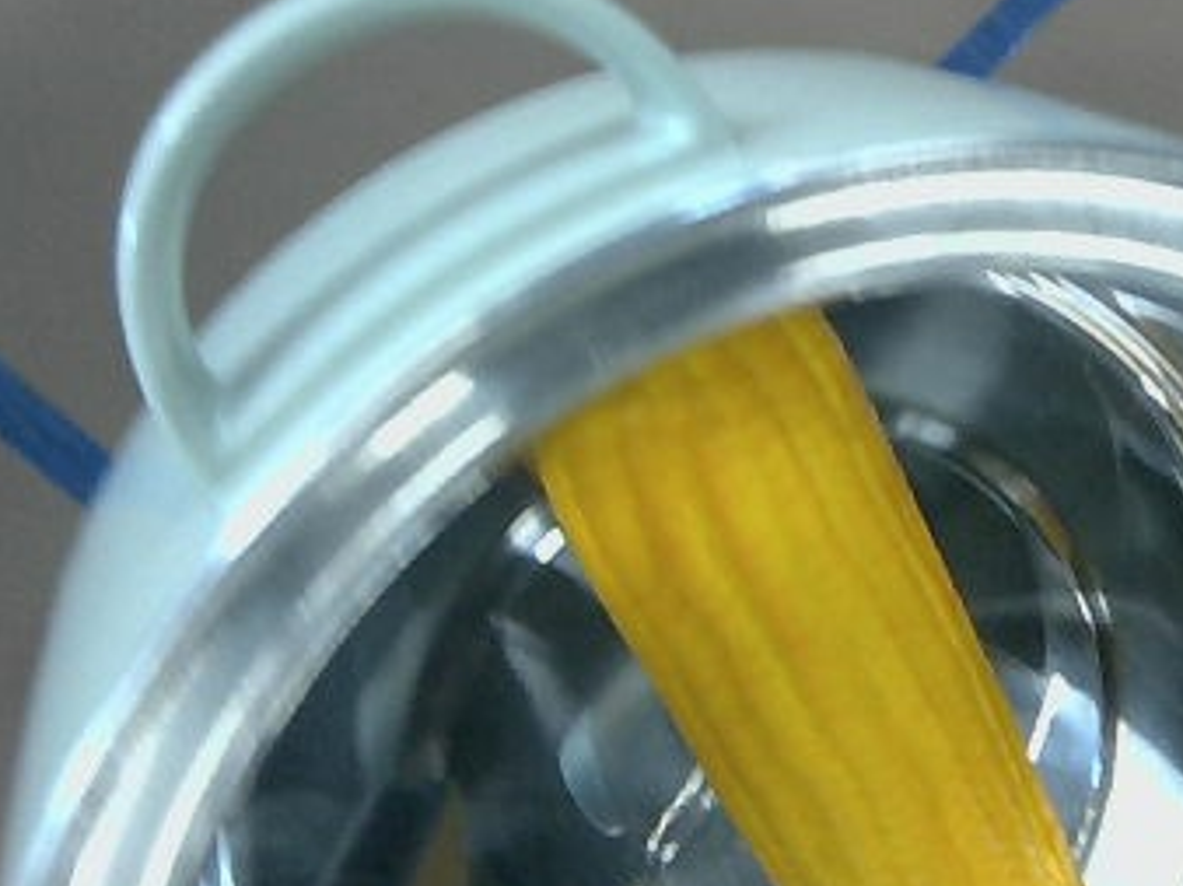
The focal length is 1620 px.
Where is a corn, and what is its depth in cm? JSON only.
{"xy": [733, 506], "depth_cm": 22.4}
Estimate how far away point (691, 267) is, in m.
0.197
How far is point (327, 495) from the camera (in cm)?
19.0
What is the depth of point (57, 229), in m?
0.279
